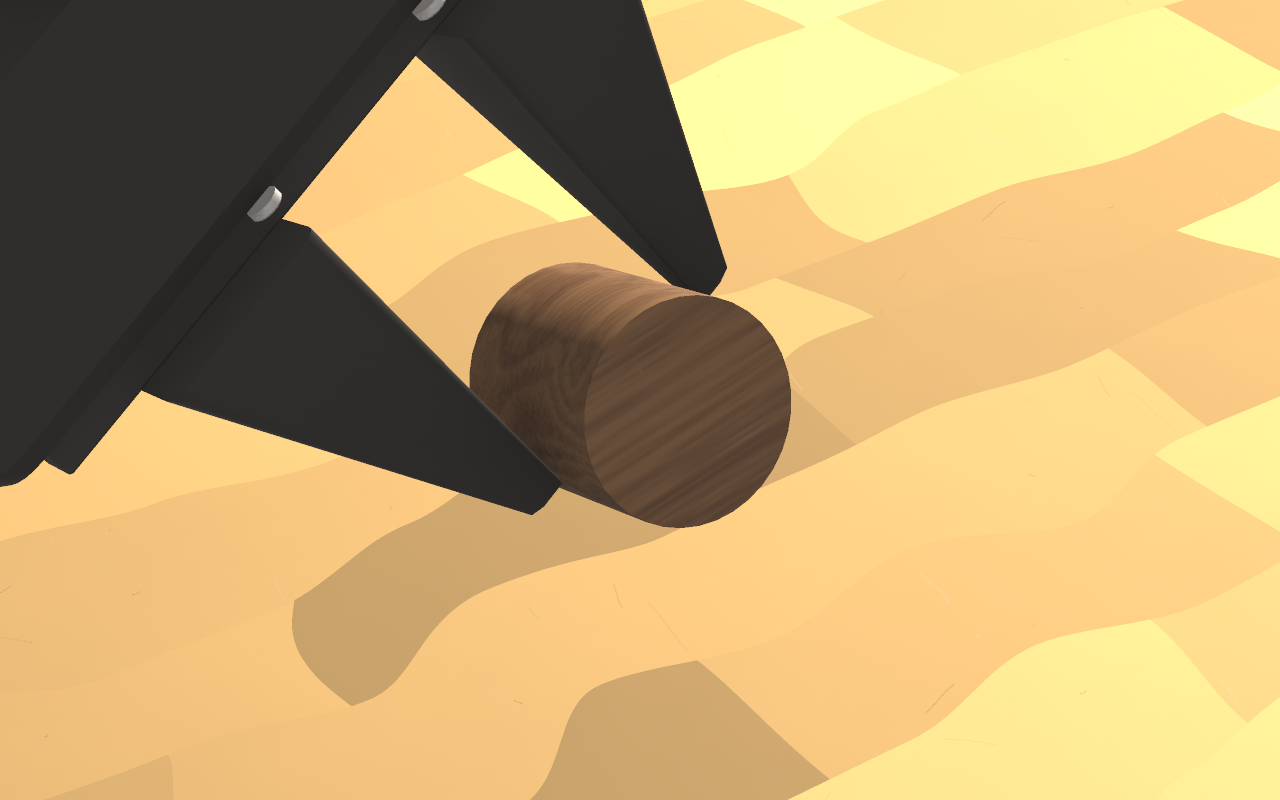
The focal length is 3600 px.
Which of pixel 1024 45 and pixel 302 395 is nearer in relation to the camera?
pixel 302 395

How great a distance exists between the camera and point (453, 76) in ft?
1.588

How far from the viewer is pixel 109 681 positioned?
1020 mm

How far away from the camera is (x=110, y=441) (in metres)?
1.121

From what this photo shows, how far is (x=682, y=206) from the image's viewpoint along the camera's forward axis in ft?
1.614

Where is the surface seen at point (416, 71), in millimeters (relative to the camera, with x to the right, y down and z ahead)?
(-82, -121, 1327)

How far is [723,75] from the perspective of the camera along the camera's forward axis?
1330 millimetres

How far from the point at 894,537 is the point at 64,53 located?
0.670 metres

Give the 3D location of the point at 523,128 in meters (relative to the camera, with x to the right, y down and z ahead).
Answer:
(-0.016, -0.036, 0.483)

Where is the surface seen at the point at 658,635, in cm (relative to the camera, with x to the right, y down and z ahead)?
(0.5, 6.8, 104.5)

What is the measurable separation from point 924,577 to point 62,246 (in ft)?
2.137

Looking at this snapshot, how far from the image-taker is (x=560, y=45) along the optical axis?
18.55 inches

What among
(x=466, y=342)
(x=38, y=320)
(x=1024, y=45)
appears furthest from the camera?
(x=1024, y=45)

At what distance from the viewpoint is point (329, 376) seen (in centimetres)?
46.4

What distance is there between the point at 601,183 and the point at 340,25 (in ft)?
0.150

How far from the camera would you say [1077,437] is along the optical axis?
1.136 m

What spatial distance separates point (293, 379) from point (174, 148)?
0.034 metres

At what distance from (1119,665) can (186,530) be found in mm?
281

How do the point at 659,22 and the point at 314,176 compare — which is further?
the point at 659,22

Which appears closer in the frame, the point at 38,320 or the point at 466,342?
the point at 38,320

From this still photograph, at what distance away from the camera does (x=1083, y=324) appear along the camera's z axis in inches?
46.94

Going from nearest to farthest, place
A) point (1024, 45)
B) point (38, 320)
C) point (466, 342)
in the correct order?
1. point (38, 320)
2. point (466, 342)
3. point (1024, 45)

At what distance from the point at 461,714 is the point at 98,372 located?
57.0 cm
